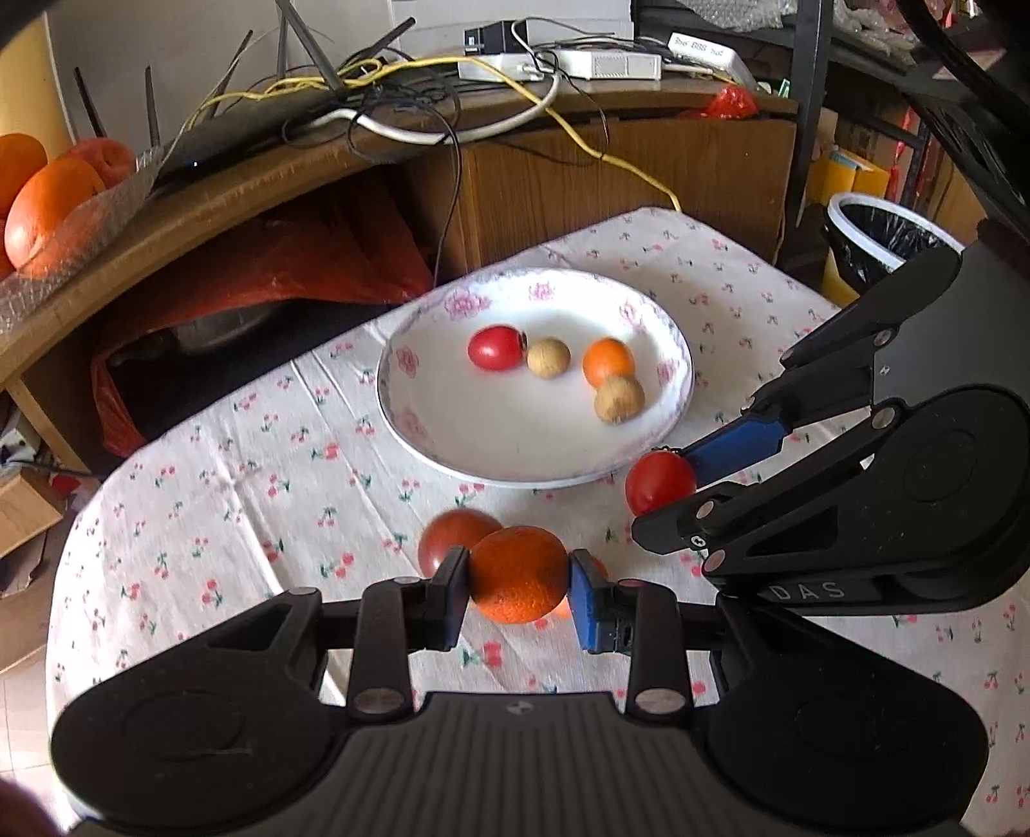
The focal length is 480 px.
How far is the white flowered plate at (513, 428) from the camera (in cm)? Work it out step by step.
Actual size: about 17.9 cm
Edge pixels: (377, 378), (692, 378)
Size in the image = 692 - 377 = 315 px
Distance = focal length * actual size / size in the image = 480 * 17.9 / 315 = 27.3 cm
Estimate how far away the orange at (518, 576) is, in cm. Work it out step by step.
Actual size: about 3.0 cm
Edge pixels: (518, 526), (518, 623)
Size in the image = 623 - 526 = 97 px
Distance = focal length * actual size / size in the image = 480 * 3.0 / 97 = 14.8 cm
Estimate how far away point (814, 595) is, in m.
0.084
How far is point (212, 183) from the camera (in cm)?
26.6
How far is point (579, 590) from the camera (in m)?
0.124
